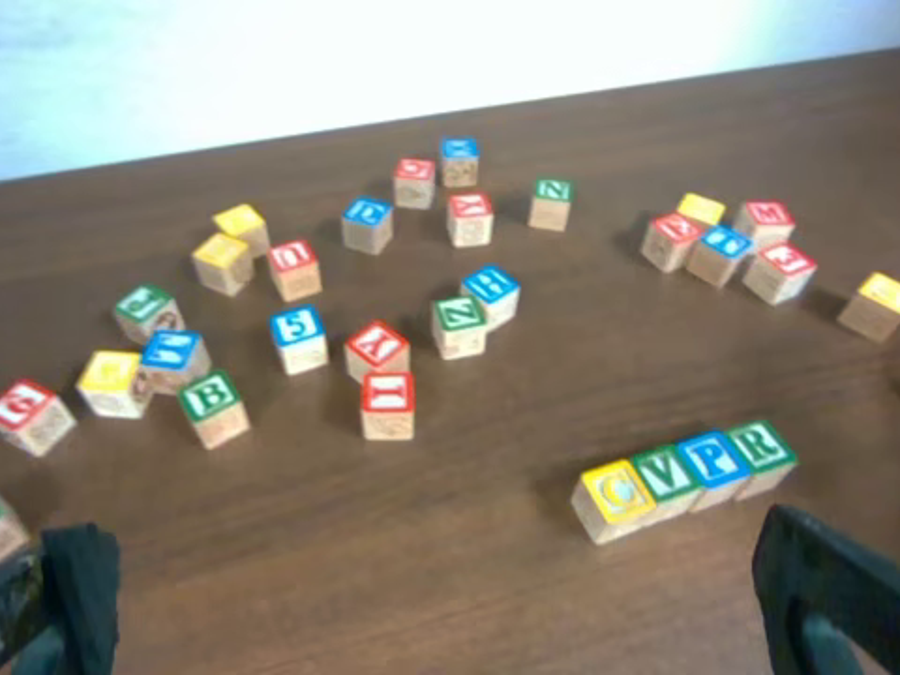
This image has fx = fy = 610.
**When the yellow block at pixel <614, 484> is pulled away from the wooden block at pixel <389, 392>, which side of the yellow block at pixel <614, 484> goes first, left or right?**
Right

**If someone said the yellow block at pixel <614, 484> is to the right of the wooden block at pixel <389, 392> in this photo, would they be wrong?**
No

